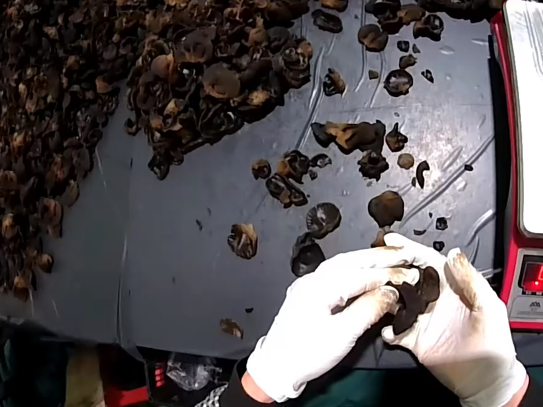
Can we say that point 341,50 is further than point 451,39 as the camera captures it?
Yes

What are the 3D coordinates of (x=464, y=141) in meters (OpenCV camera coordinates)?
(0.201, -0.071, 0.359)

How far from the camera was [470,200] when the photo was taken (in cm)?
34.9

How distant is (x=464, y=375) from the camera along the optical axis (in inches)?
9.95

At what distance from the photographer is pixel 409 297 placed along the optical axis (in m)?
0.27

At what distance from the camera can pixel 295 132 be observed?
43.2cm

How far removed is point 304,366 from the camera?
266 mm

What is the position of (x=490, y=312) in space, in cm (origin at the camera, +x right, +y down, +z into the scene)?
(16.8, 8.1, 24.6)

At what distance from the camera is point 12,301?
62.0 centimetres

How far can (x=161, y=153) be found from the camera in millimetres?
472

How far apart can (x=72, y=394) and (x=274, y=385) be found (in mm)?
836

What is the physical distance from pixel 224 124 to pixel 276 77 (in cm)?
8.7

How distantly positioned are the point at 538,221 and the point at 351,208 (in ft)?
0.65

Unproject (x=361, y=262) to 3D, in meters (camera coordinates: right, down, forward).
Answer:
(0.073, 0.047, 0.297)

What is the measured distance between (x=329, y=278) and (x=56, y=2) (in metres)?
0.63

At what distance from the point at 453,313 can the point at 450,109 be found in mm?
218

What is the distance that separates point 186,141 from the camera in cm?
47.4

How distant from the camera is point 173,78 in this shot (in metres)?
0.43

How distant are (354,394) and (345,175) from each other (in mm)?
259
